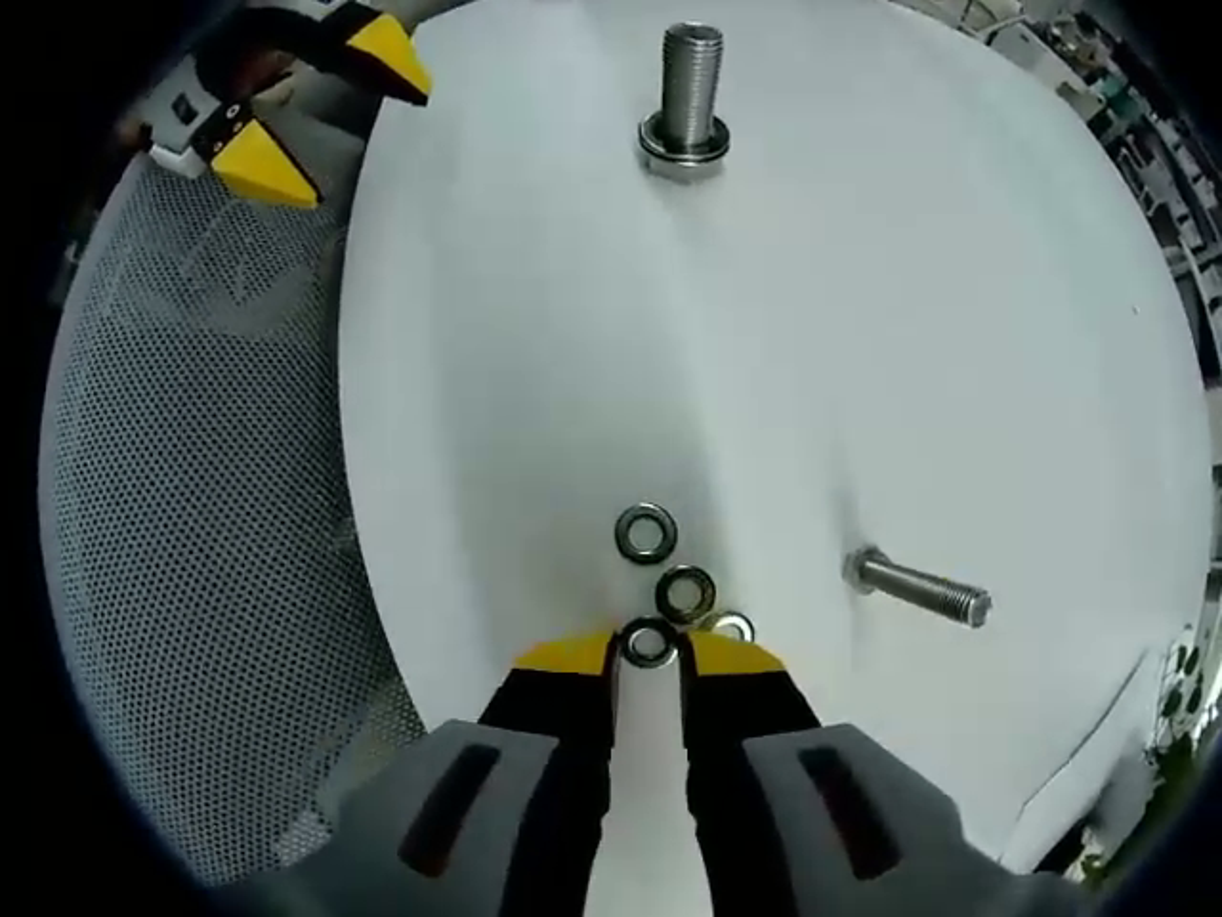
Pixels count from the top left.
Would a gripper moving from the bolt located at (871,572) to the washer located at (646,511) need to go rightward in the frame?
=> no
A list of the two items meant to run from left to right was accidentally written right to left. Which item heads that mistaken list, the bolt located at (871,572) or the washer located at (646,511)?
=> the bolt
